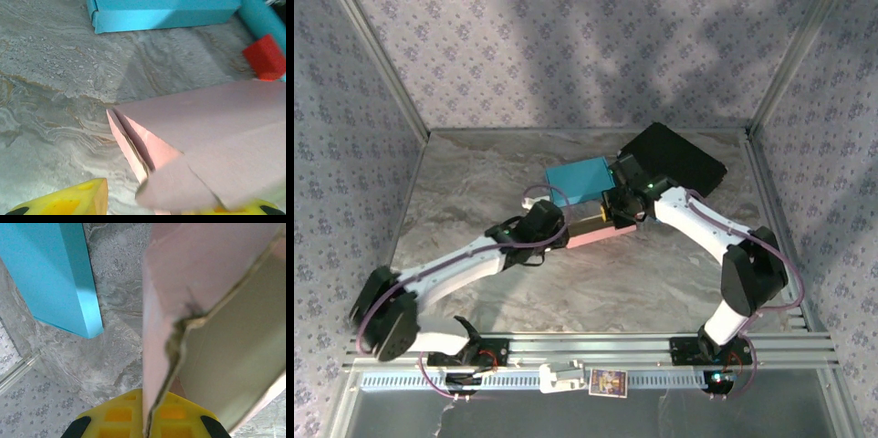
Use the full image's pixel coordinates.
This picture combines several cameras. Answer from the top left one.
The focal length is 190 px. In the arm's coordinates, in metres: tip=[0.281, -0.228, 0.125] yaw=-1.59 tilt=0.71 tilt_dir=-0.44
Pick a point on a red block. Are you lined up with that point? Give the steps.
Red block: at (266, 57)
Going straight down, the gripper lands at: (107, 169)
Offset right in the picture ~ 0.209 m
Offset up in the picture ~ 0.145 m
Picture right, in the arm's axes = (cos(yaw), sin(yaw)) = (cos(-1.59), sin(-1.59)) = (-0.019, -1.000)
Picture up, in the arm's axes = (-sin(yaw), cos(yaw)) = (1.000, -0.019)
Move = offset right * picture right + offset up * picture up = 0.209 * (-0.019, -1.000) + 0.145 * (1.000, -0.019) = (0.141, -0.212) m
Target = tip + move = (0.281, -0.228) + (0.141, -0.212) = (0.422, -0.440) m
Distance to move = sqrt(0.141**2 + (-0.212)**2) = 0.255 m
Lined up (within 0.02 m)? 0.255 >= 0.02, so no
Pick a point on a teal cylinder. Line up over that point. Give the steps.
Teal cylinder: at (268, 24)
Going straight down, the gripper lands at: (107, 169)
Offset right in the picture ~ 0.217 m
Offset up in the picture ~ 0.195 m
Picture right, in the arm's axes = (cos(yaw), sin(yaw)) = (cos(-1.59), sin(-1.59)) = (-0.019, -1.000)
Picture up, in the arm's axes = (-sin(yaw), cos(yaw)) = (1.000, -0.019)
Move = offset right * picture right + offset up * picture up = 0.217 * (-0.019, -1.000) + 0.195 * (1.000, -0.019) = (0.191, -0.221) m
Target = tip + move = (0.281, -0.228) + (0.191, -0.221) = (0.472, -0.449) m
Distance to move = sqrt(0.191**2 + (-0.221)**2) = 0.292 m
Lined up before the move (within 0.02 m)? 0.292 >= 0.02, so no
